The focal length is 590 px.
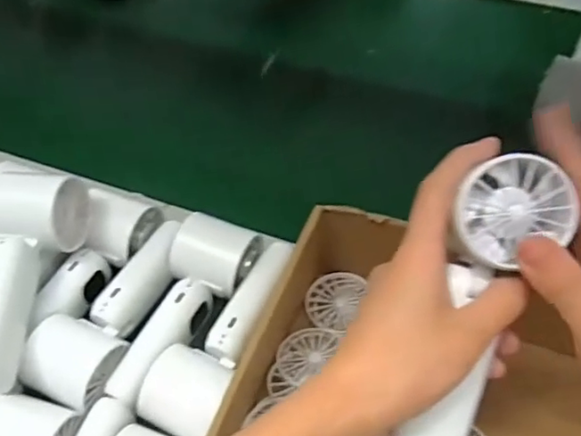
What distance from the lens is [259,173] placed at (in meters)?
0.67

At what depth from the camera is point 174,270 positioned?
1.406ft

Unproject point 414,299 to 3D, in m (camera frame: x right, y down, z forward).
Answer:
(0.057, 0.038, 0.270)

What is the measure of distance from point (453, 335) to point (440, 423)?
0.06 metres

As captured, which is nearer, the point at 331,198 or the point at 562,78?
the point at 562,78

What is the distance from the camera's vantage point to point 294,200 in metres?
0.68

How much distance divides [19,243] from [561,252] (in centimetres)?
32.0

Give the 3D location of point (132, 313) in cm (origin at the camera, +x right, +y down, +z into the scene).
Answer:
(-11.3, 6.8, 40.7)

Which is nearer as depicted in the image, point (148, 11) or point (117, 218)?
point (117, 218)

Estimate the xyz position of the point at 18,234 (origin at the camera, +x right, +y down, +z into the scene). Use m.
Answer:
(-0.186, 0.011, 0.391)

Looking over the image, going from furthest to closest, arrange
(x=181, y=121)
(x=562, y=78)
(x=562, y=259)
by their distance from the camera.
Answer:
(x=181, y=121) → (x=562, y=78) → (x=562, y=259)

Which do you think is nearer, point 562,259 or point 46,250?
point 562,259

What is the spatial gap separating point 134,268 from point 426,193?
225 mm

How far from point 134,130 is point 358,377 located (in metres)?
0.45

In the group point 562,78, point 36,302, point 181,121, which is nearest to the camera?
point 36,302

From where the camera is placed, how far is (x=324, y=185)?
0.68 metres

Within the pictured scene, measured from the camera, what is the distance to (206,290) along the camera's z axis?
41.4 cm

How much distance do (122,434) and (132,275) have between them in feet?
0.38

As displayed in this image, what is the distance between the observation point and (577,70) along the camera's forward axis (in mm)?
538

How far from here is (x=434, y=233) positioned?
0.934 ft

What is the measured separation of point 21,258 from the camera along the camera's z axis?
1.240 feet

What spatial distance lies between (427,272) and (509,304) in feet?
0.14

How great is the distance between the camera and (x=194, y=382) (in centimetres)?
37.0
